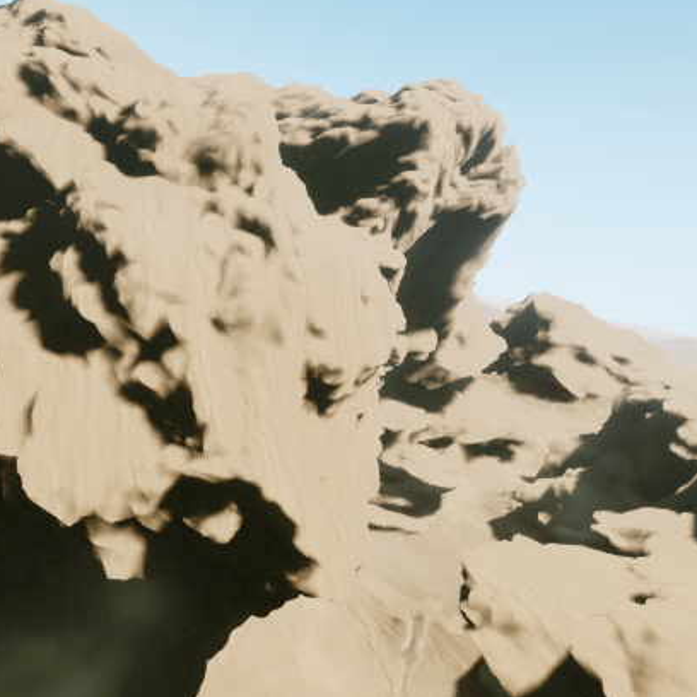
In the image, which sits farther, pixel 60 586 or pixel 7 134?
pixel 7 134

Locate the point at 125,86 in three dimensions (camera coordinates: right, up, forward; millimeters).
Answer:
(-18275, 21705, 45508)

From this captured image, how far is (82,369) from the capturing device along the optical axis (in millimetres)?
30908

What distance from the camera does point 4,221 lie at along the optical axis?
1469 inches

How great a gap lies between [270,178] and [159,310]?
14641 millimetres

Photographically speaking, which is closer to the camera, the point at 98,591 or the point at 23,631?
the point at 23,631

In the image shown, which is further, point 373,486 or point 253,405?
point 373,486

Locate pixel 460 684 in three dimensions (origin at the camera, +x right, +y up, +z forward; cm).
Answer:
(927, -2743, 4508)

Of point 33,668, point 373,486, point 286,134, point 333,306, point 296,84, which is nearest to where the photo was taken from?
point 33,668

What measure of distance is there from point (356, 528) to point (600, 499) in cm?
3450

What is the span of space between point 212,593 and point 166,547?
330cm

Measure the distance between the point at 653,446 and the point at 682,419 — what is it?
4.84 m

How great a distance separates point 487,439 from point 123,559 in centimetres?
5977

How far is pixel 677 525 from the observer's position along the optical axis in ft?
142

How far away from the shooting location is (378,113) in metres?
52.8

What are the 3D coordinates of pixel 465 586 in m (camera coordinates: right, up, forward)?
(7.12, -14.30, 32.98)

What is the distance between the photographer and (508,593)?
3130 cm

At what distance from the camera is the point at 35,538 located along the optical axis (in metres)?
28.4

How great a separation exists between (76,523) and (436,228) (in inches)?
1802

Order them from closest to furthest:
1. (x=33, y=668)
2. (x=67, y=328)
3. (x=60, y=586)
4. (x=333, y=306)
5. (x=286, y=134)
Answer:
1. (x=33, y=668)
2. (x=60, y=586)
3. (x=67, y=328)
4. (x=333, y=306)
5. (x=286, y=134)

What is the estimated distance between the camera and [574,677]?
27.3 metres

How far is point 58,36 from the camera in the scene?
5024 cm

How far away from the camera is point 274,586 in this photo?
27.5 metres
